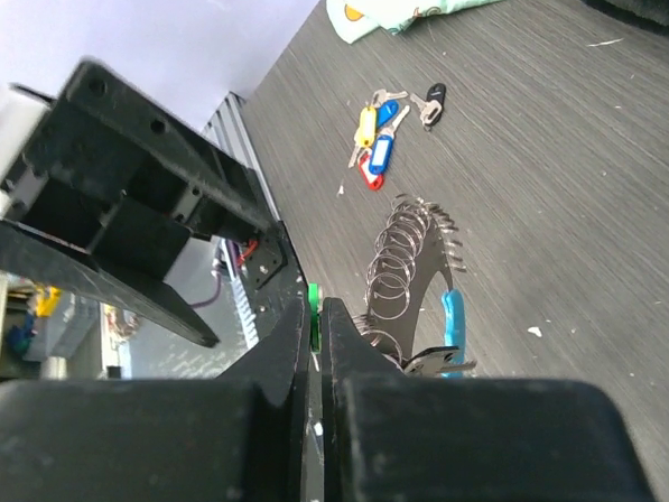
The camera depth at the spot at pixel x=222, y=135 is 794 mm.
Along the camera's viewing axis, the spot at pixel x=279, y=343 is 100 mm out.
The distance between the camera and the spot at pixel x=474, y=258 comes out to 398 mm.
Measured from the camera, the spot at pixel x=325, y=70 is 625 mm away.
